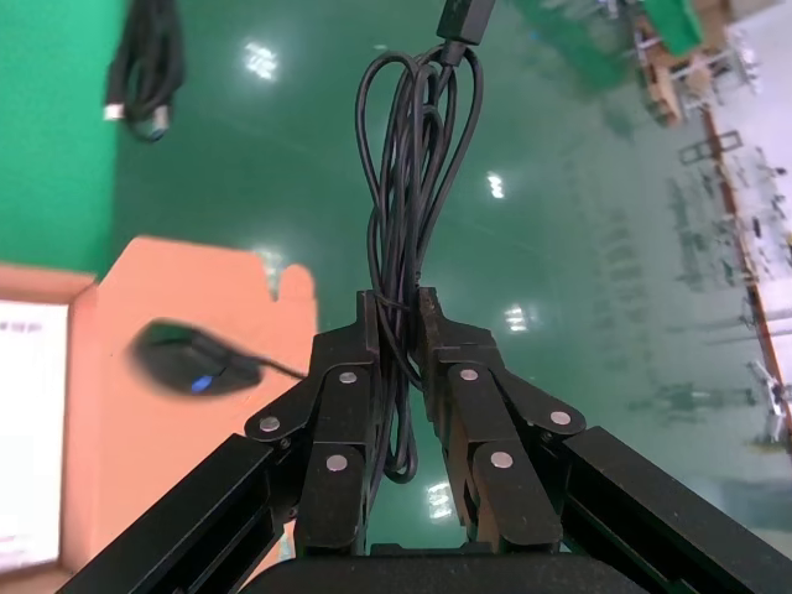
Question: Depth to the mouse, please. A rough figure will do.
Answer: 487 mm

Question: how wide the mouse is? A rough figure will do.
Answer: 58 mm

Question: What is the longest dimension of the mouse? A rough figure will do.
Answer: 112 mm

